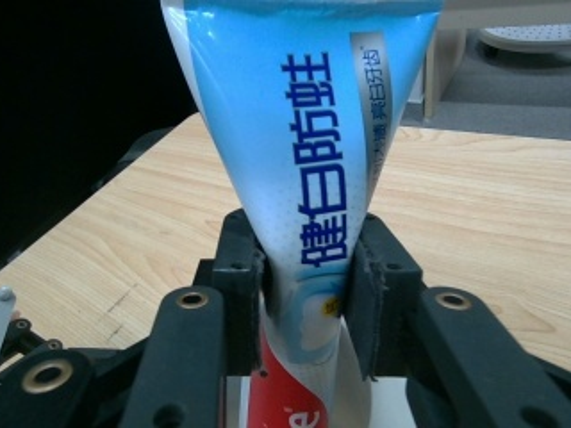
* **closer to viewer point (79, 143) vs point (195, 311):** Point (195, 311)
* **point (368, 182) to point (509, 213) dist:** 25 centimeters
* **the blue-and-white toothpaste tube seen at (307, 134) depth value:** 7 centimeters
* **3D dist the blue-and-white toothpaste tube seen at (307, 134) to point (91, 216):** 37 centimeters
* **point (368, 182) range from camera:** 8 centimeters
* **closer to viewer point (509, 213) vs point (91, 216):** Point (509, 213)
